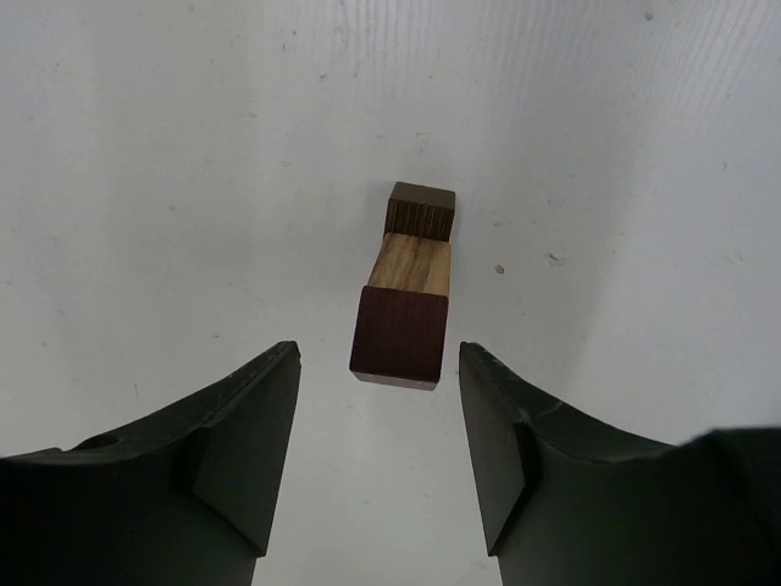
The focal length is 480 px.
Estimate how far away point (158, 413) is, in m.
0.089
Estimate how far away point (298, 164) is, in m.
0.234
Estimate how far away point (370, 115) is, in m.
0.219
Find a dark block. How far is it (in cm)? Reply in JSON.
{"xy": [399, 329], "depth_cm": 16.1}
